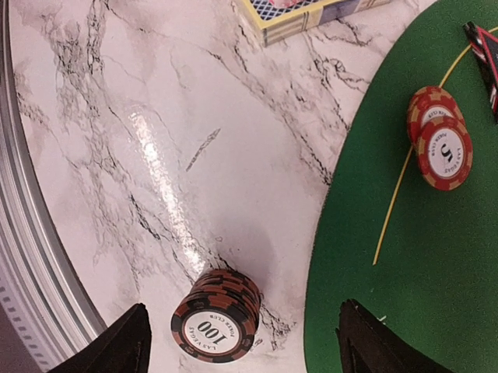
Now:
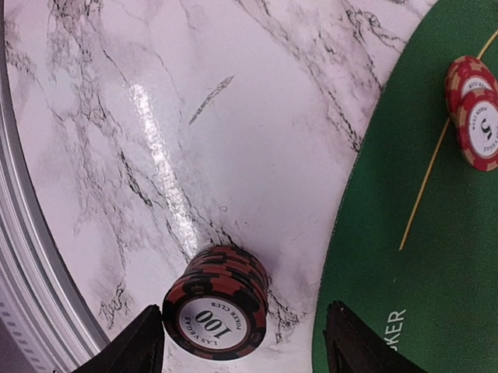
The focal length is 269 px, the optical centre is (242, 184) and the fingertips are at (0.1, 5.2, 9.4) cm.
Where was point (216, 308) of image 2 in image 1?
[214, 319]
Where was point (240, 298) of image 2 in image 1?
[233, 310]
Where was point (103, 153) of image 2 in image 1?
[115, 196]
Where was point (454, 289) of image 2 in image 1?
[431, 294]
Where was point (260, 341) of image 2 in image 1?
[250, 346]
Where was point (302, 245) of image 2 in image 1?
[287, 266]
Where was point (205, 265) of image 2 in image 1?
[206, 286]
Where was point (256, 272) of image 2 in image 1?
[248, 290]
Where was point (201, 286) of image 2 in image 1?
[202, 302]
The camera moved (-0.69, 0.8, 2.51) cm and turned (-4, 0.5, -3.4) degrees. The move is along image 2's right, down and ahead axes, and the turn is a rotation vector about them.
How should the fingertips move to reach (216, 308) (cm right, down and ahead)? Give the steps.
In image 1: (214, 319)
Lens distortion: too large to triangulate
Depth by eye ≈ 8.7 cm
Right of the camera ≈ -0.9 cm
Down from the camera ≈ 4.3 cm
Offset = (right, down, depth) - fingertips = (-0.9, 4.3, 8.7) - (0.1, 5.2, 9.4) = (-1.0, -0.9, -0.7) cm
Between the fingers? maybe
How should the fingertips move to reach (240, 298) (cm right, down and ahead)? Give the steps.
In image 1: (233, 310)
Lens distortion: too large to triangulate
Depth by eye ≈ 8.6 cm
Right of the camera ≈ -0.1 cm
Down from the camera ≈ 3.9 cm
Offset = (right, down, depth) - fingertips = (-0.1, 3.9, 8.6) - (0.1, 5.2, 9.4) = (-0.2, -1.3, -0.8) cm
Between the fingers? maybe
